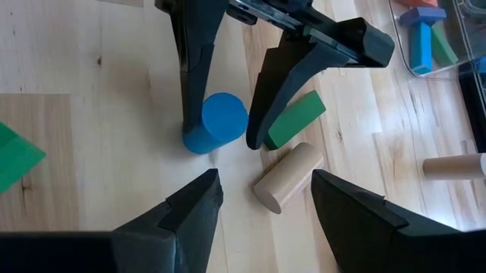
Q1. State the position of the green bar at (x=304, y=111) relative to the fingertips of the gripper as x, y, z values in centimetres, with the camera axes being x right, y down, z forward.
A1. (4.2, -4.3, 12.5)

